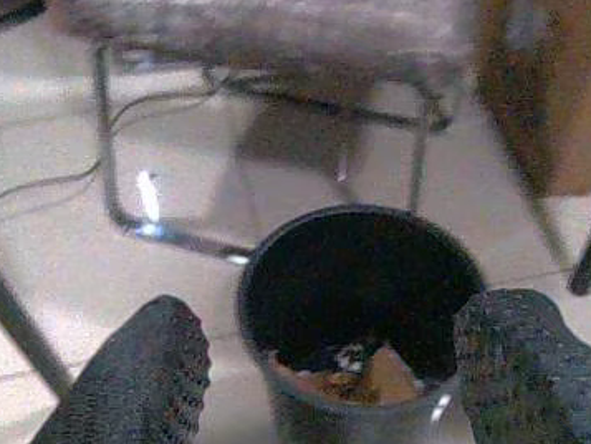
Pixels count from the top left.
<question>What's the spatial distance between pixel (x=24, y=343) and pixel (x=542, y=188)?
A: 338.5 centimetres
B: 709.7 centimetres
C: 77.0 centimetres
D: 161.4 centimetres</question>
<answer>C</answer>
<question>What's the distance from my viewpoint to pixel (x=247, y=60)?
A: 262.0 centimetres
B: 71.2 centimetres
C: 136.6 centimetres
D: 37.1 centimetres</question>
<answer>B</answer>
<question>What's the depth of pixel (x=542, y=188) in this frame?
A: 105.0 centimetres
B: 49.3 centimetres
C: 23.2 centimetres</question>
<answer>A</answer>
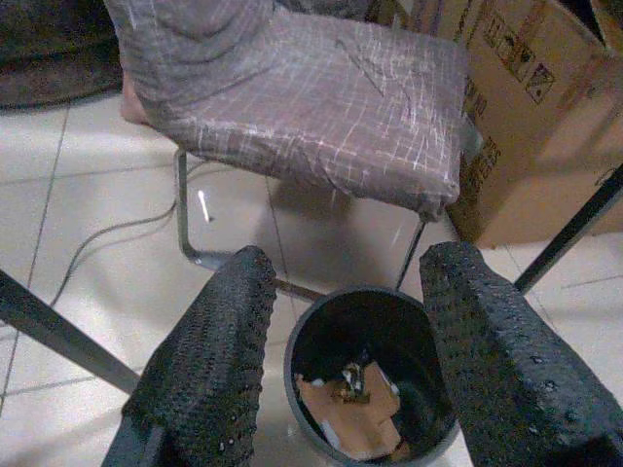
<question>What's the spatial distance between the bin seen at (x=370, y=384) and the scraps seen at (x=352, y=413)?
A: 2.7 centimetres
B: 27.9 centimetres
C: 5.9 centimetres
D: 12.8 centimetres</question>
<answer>C</answer>
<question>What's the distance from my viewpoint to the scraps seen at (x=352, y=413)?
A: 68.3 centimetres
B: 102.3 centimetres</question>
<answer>A</answer>
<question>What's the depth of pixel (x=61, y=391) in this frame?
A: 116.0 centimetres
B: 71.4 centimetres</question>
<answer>B</answer>
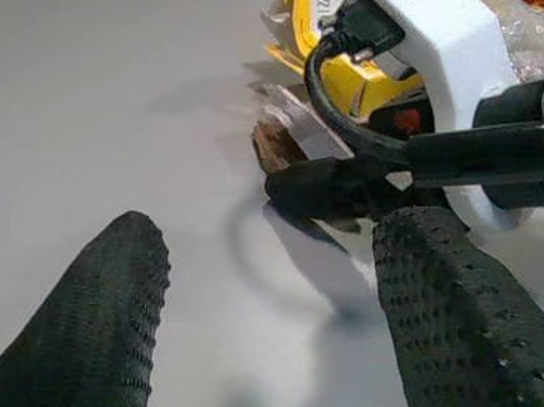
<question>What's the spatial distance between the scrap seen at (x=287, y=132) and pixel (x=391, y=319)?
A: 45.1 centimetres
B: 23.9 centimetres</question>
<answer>B</answer>
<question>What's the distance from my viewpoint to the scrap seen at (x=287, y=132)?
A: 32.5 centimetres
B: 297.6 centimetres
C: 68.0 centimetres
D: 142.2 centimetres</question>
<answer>A</answer>
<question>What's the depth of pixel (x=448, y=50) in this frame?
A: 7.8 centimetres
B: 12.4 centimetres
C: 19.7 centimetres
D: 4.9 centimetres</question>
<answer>C</answer>
